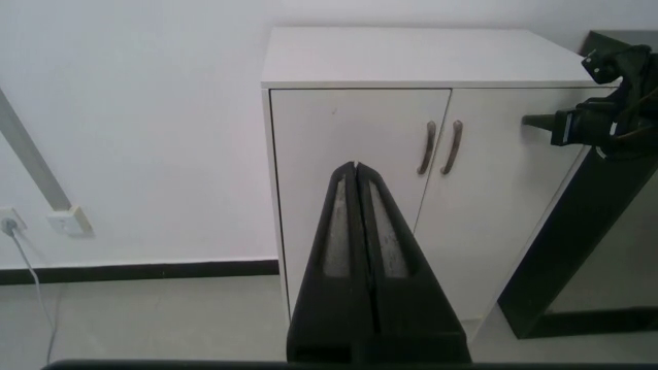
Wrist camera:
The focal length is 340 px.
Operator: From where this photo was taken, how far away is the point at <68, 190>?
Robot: The camera is 0.826 metres from the point at <68, 190>.
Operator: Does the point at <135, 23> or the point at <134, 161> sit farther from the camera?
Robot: The point at <134, 161> sits farther back.
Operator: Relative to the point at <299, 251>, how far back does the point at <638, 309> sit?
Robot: by 0.346 metres
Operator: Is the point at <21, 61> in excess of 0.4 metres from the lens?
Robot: yes
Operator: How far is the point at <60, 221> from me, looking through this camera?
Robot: Around 0.857 metres.
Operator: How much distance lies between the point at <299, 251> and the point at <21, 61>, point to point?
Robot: I get 0.637 metres.
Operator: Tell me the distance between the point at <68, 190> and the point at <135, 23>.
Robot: It's about 0.474 metres.
